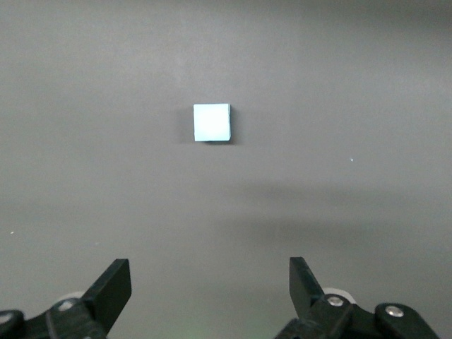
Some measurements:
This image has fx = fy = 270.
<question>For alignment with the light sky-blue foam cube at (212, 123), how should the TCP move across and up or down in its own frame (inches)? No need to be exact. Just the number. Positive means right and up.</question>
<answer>-1, 5</answer>
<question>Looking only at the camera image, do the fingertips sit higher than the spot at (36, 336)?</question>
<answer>yes</answer>
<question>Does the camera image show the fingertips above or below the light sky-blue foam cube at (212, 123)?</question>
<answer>below</answer>
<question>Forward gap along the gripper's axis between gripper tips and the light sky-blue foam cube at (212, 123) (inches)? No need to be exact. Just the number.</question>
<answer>12</answer>
